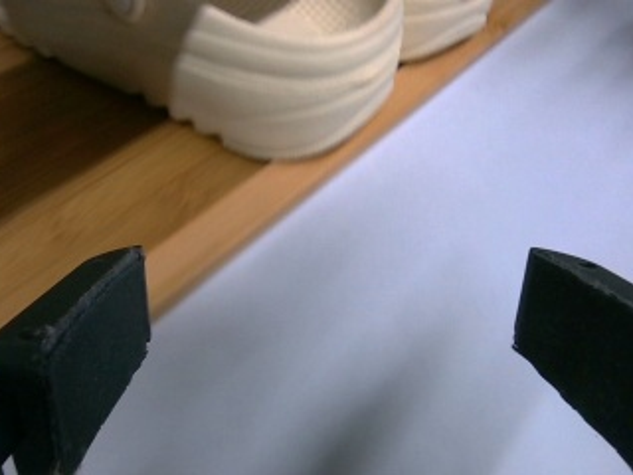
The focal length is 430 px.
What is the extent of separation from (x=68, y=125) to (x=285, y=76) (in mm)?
110

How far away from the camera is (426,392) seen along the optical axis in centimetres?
14.5

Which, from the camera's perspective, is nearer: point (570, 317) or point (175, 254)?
point (570, 317)

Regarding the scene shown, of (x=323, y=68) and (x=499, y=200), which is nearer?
(x=323, y=68)

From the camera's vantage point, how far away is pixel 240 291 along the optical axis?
16.0 centimetres

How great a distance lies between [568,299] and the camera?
85 millimetres

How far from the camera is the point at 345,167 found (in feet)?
0.63

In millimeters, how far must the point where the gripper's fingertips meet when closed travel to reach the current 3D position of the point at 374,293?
53

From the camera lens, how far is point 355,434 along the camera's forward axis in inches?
5.39

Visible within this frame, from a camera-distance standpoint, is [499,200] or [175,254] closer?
[175,254]

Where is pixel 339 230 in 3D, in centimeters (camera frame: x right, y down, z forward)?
(0.9, -0.3, 17.6)

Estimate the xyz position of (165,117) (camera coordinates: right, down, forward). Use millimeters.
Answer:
(-71, -56, 198)

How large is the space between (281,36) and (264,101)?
2.4 centimetres

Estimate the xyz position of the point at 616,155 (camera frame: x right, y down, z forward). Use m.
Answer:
(0.139, -0.038, 0.206)

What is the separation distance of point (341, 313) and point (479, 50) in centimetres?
16.7

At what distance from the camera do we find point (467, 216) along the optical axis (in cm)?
18.3

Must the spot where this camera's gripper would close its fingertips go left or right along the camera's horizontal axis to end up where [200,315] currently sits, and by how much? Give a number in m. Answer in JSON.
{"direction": "left", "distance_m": 0.046}

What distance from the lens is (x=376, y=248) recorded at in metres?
0.17

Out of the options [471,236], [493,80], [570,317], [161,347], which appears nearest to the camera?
[570,317]

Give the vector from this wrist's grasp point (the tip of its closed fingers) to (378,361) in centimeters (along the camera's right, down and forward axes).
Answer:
(1.8, 3.5, 3.6)

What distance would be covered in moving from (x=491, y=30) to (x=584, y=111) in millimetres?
66

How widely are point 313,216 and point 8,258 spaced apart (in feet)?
0.39

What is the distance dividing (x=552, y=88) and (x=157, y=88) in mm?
198

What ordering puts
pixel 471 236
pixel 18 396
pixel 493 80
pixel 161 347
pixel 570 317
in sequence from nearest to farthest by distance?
pixel 18 396 → pixel 570 317 → pixel 161 347 → pixel 471 236 → pixel 493 80

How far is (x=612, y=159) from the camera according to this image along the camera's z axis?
0.669 ft

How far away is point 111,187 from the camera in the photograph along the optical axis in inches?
6.93

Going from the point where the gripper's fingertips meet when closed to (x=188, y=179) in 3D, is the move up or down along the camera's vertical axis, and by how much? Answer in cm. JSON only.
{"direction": "up", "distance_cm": 3.2}
